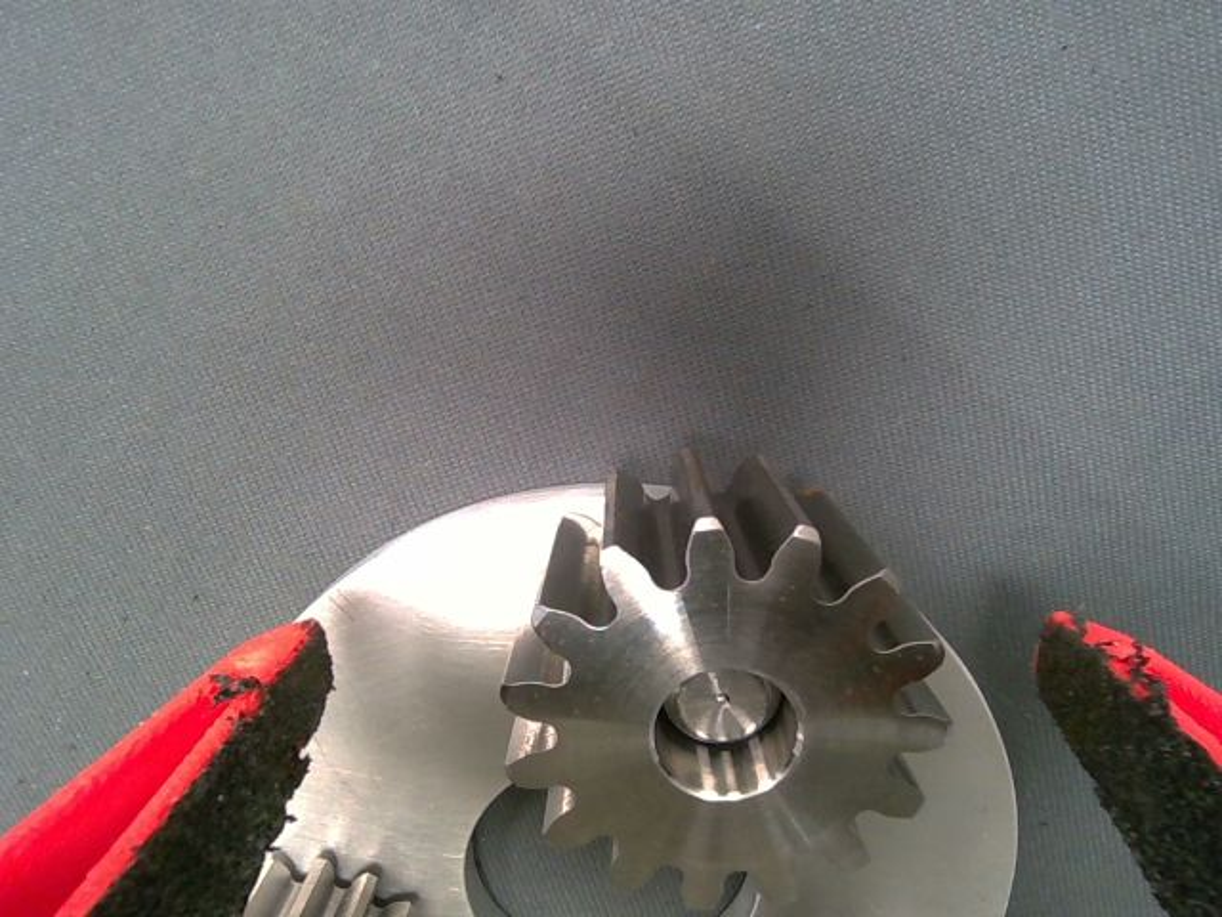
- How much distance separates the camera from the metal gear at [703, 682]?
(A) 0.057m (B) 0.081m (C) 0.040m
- (B)
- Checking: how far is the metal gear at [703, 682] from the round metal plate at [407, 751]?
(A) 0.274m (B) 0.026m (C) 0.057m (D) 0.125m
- (C)
